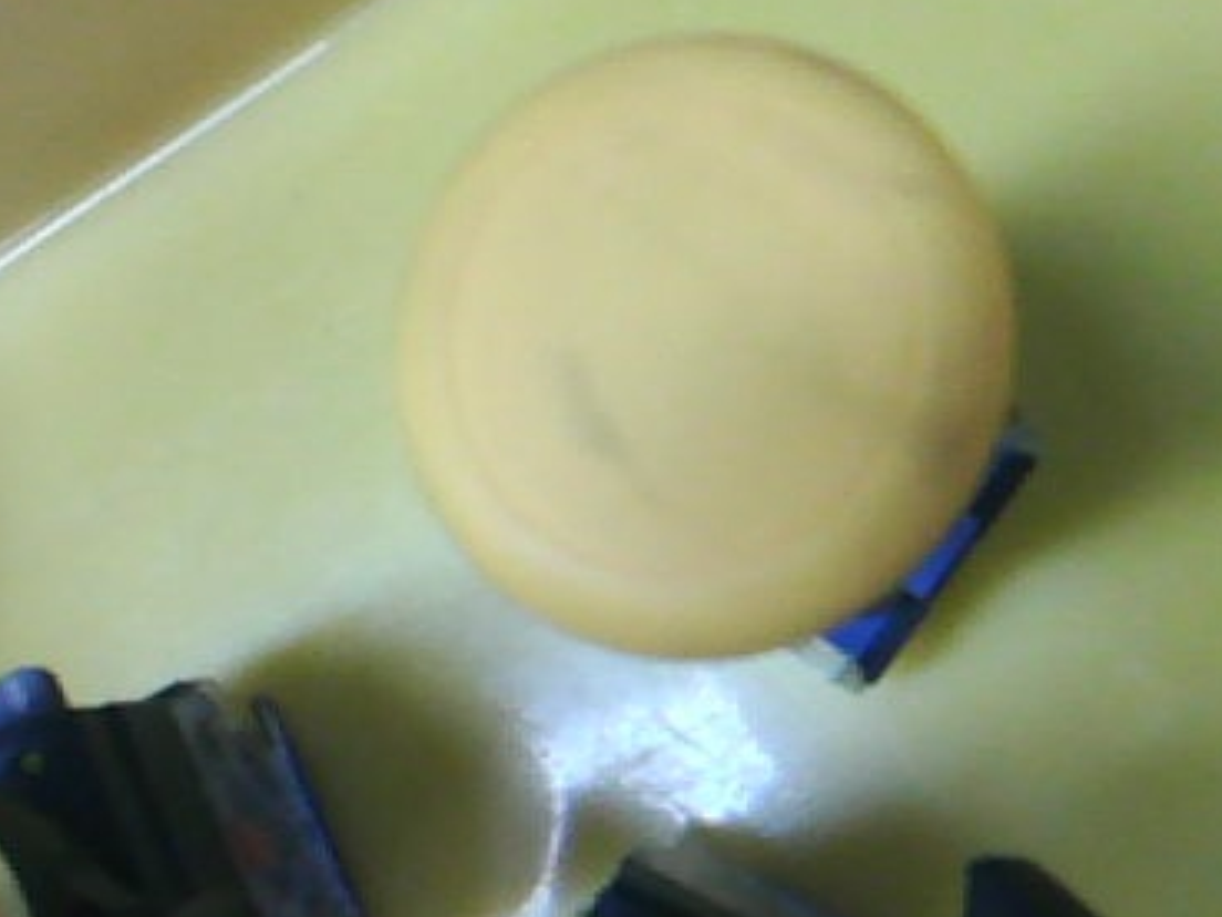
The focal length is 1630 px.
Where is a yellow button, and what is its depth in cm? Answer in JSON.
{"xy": [705, 340], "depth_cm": 9.8}
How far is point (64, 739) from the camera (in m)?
0.15
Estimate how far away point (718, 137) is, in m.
0.10
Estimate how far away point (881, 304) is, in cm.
9.6
